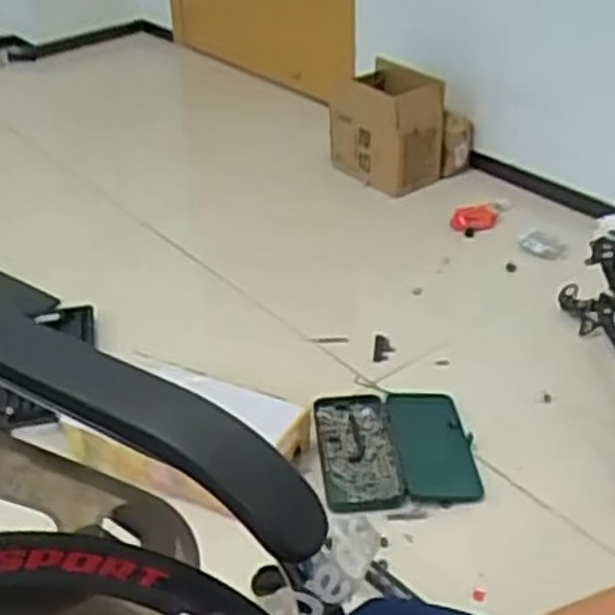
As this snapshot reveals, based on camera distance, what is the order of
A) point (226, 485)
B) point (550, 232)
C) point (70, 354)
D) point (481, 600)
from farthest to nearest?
1. point (550, 232)
2. point (481, 600)
3. point (70, 354)
4. point (226, 485)

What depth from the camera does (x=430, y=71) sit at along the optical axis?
7.008 feet

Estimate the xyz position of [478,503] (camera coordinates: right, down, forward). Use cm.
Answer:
(25.9, 29.7, 131.1)

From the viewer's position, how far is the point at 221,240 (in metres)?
2.123

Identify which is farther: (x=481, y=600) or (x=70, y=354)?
(x=481, y=600)

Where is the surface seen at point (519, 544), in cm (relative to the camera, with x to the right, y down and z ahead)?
(31.0, 34.7, 126.1)

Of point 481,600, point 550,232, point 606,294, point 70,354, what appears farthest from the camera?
point 550,232

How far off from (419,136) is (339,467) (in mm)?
975

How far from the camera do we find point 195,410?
1.656ft

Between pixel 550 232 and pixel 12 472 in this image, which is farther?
pixel 550 232

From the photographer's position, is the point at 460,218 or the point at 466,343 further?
the point at 460,218

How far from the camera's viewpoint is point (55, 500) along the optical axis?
21.58 inches

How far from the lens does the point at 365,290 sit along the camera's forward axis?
218.7 centimetres

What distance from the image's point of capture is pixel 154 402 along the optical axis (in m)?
0.506

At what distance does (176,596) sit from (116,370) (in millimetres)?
139

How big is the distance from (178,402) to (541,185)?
5.730ft

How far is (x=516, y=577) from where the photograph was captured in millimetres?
1219

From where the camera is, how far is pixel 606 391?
1.535 metres

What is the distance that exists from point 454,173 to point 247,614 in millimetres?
1830

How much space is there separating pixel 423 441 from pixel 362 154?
96.2 centimetres

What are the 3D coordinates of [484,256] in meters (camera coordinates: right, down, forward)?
(0.386, -0.110, 1.917)

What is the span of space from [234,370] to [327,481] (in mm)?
261

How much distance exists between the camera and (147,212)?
207.5cm
